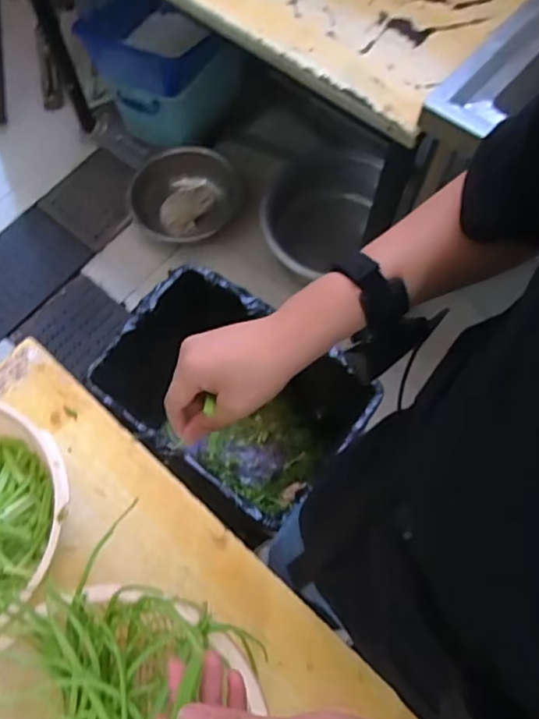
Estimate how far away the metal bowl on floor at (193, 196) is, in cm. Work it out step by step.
Opposite edges: (128, 196), (244, 196)
Real span ≈ 36.2 cm
Span in pixels = 244 − 128 = 116 px
Focal length ≈ 550 px
Distance from the camera = focal length × real span / span in pixels = 550 × 36.2 / 116 = 171.6 cm
